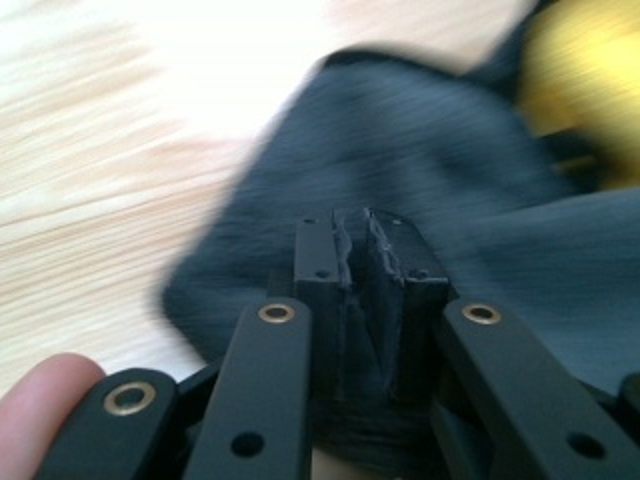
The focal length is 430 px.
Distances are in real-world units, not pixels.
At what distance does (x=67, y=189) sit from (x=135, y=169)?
0.078 feet

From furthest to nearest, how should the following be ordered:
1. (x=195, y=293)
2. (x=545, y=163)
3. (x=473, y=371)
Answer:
(x=545, y=163) > (x=195, y=293) > (x=473, y=371)

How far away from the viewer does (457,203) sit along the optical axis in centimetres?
12.6

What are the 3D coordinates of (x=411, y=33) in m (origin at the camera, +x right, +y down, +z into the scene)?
(0.039, -0.088, 0.184)

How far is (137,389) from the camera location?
61mm

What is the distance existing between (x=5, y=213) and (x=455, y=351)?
149 mm

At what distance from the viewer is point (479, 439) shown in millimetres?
65

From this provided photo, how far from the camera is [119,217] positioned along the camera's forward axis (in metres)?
0.141

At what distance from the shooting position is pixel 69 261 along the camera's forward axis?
0.133 metres

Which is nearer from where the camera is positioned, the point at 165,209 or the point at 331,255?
the point at 331,255

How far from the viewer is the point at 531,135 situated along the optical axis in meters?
0.141

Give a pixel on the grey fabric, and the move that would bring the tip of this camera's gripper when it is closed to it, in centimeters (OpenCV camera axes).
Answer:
[443,201], offset (2.8, -1.8, 1.4)

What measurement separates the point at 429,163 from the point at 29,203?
0.134 metres

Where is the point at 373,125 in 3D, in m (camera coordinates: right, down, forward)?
(0.018, -0.039, 0.149)

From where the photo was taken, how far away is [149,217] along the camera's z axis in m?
0.141

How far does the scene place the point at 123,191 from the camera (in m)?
0.146

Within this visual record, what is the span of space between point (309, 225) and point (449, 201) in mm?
48

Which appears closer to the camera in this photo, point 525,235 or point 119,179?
point 525,235
